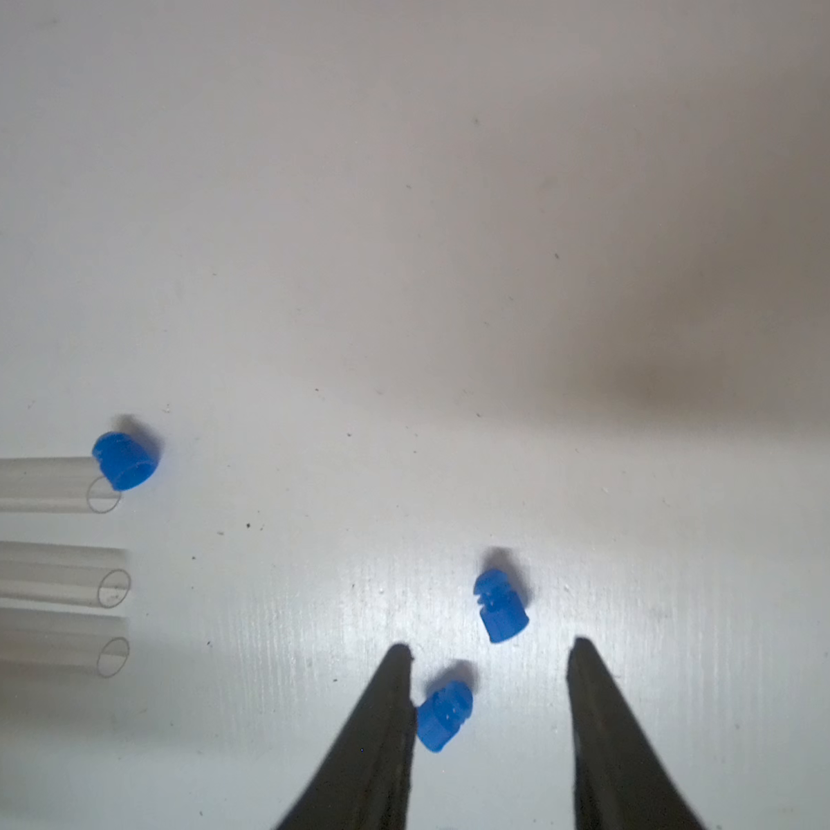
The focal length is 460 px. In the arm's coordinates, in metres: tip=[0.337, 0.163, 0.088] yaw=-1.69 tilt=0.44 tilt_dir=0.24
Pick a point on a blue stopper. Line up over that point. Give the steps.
Blue stopper: at (502, 606)
Going straight down, the gripper lands at: (517, 539)
Gap right in the picture: about -0.004 m
Gap up in the picture: about -0.020 m
Picture right, in the arm's axes = (cos(yaw), sin(yaw)) = (cos(-1.69), sin(-1.69)) = (-0.119, -0.993)
Picture up, in the arm's axes = (-sin(yaw), cos(yaw)) = (0.993, -0.119)
Move = gap right * picture right + gap up * picture up = -0.004 * (-0.119, -0.993) + (-0.020) * (0.993, -0.119) = (-0.019, 0.006) m
Target = tip + move = (0.337, 0.163) + (-0.019, 0.006) = (0.318, 0.169) m
Distance to move = sqrt((-0.019)^2 + 0.006^2) = 0.01992 m
Lined up to begin with (within 0.02 m)? 0.01992 < 0.02, so yes
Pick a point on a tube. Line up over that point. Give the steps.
Tube: at (64, 575)
Going straight down, the gripper lands at: (517, 539)
Gap right in the picture: about -0.205 m
Gap up in the picture: about -0.028 m
Picture right, in the arm's axes = (cos(yaw), sin(yaw)) = (cos(-1.69), sin(-1.69)) = (-0.119, -0.993)
Picture up, in the arm's axes = (-sin(yaw), cos(yaw)) = (0.993, -0.119)
Move = gap right * picture right + gap up * picture up = -0.205 * (-0.119, -0.993) + (-0.028) * (0.993, -0.119) = (-0.003, 0.207) m
Target = tip + move = (0.337, 0.163) + (-0.003, 0.207) = (0.334, 0.370) m
Distance to move = sqrt((-0.003)^2 + 0.207^2) = 0.207 m
Lined up to begin with (within 0.02 m)? 0.207 >= 0.02, so no
